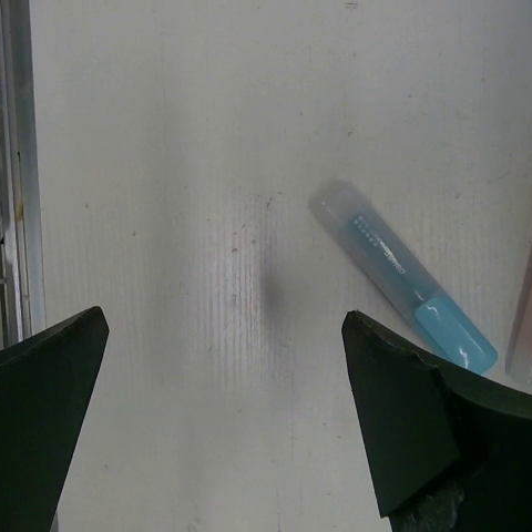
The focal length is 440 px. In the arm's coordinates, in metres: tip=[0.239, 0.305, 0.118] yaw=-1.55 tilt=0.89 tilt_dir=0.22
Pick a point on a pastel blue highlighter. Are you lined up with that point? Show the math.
Pastel blue highlighter: pixel (344, 211)
Spot straight below the gripper: (274, 297)
Gap right in the picture ≈ 0.038 m
Gap up in the picture ≈ 0.046 m
Picture right, in the arm's axes = (cos(yaw), sin(yaw)) = (cos(-1.55), sin(-1.55)) = (0.021, -1.000)
Picture up, in the arm's axes = (-sin(yaw), cos(yaw)) = (1.000, 0.021)
Move = gap right * picture right + gap up * picture up = 0.038 * (0.021, -1.000) + 0.046 * (1.000, 0.021) = (0.047, -0.037) m
Goal = tip + move = (0.239, 0.305) + (0.047, -0.037) = (0.286, 0.268) m
Length of the move = sqrt(0.047^2 + (-0.037)^2) = 0.060 m
Lined up (within 0.02 m)? 0.060 >= 0.02, so no
